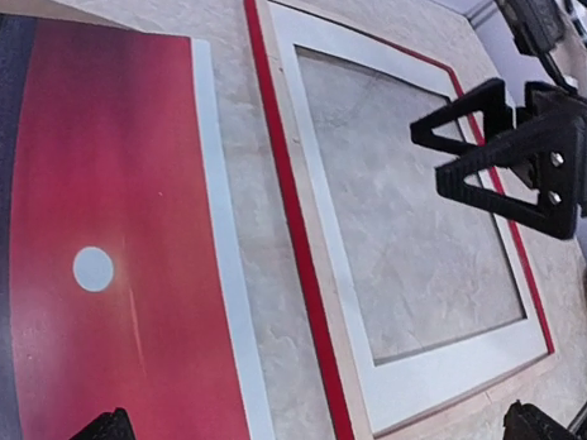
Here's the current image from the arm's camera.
depth reading for pixel x=416, y=213: 430 millimeters
depth reading for pixel x=574, y=305: 565 millimeters
depth reading for pixel x=291, y=221: 336 millimeters
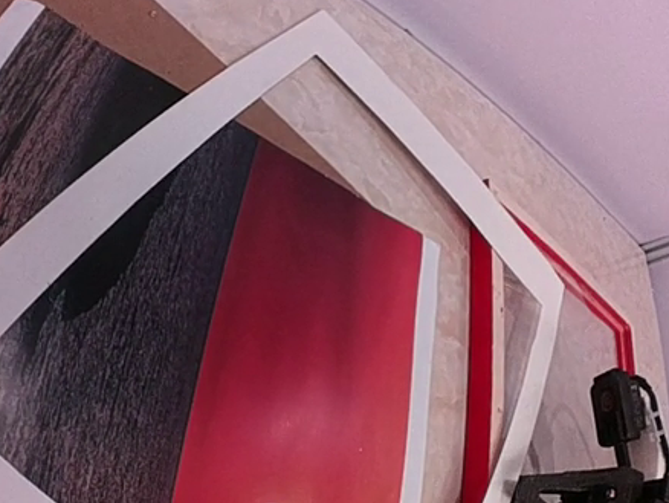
depth reading for pixel x=72, y=246: 202 millimeters
depth reading for pixel x=81, y=263: 203 millimeters
depth reading for pixel x=31, y=75: 211 millimeters
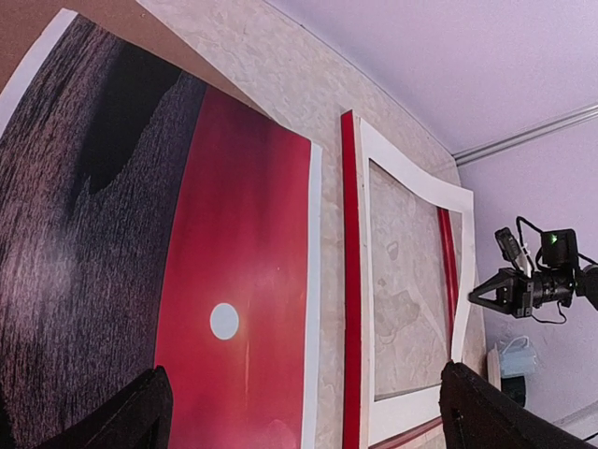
depth reading for pixel x=488, y=391: 70 millimeters
depth reading for pixel x=363, y=285: 339 millimeters
depth reading for pixel x=293, y=238: 298 millimeters
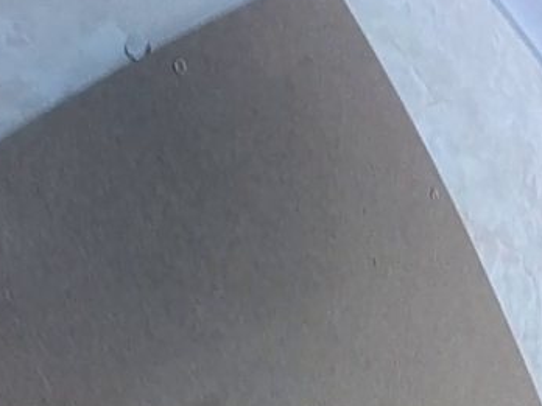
depth reading for pixel x=211, y=63: 196 millimeters
depth reading for pixel x=228, y=380: 183 millimeters
depth reading for pixel x=120, y=171: 173 millimeters
